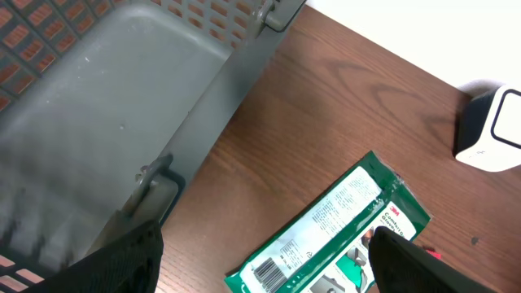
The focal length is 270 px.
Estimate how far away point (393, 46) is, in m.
0.500
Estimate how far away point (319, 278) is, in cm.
34.7
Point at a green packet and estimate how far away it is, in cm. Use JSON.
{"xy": [312, 260], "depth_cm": 35.7}
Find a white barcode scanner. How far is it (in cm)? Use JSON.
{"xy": [489, 135], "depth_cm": 41.0}
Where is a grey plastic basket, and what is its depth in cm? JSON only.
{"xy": [129, 73], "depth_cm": 38.2}
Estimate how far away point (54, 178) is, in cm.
33.1
